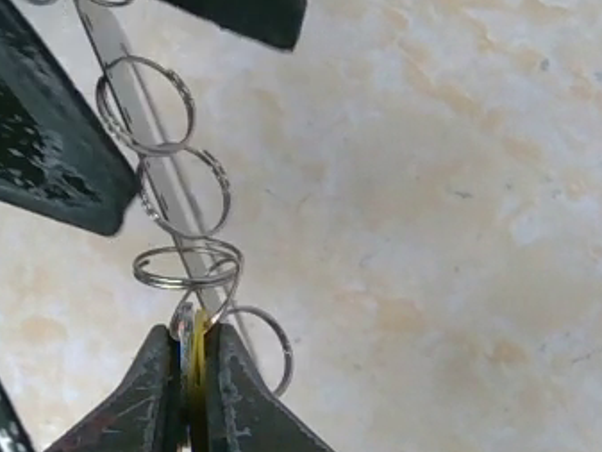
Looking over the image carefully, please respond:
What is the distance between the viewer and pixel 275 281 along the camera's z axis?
35.4cm

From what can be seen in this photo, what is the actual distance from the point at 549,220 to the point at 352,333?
98 millimetres

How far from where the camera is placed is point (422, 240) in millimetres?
352

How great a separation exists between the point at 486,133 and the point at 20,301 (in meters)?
0.232

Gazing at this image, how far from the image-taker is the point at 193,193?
0.362 meters

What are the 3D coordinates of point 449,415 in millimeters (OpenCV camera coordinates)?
(63, 82, 341)

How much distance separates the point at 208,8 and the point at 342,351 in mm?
207

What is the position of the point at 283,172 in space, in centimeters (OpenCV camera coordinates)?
(-0.9, -2.5, 36.1)

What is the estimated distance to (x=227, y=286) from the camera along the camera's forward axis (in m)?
0.349

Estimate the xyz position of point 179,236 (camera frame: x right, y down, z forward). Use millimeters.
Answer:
(-58, 5, 359)

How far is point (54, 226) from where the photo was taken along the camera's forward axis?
36.6 centimetres

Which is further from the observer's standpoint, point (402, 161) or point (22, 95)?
point (402, 161)

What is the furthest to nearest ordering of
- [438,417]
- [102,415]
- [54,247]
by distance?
[54,247], [438,417], [102,415]

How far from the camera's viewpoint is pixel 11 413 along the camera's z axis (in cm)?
35.5

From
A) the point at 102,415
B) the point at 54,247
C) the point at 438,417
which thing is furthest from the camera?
the point at 54,247

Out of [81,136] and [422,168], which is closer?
[81,136]

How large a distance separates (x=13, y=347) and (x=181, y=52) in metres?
0.164

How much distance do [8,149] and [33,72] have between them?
0.014 metres

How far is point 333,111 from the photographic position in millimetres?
362

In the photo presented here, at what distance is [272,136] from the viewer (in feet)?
1.192

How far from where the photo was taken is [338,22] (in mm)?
368

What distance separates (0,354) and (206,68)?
0.170 meters
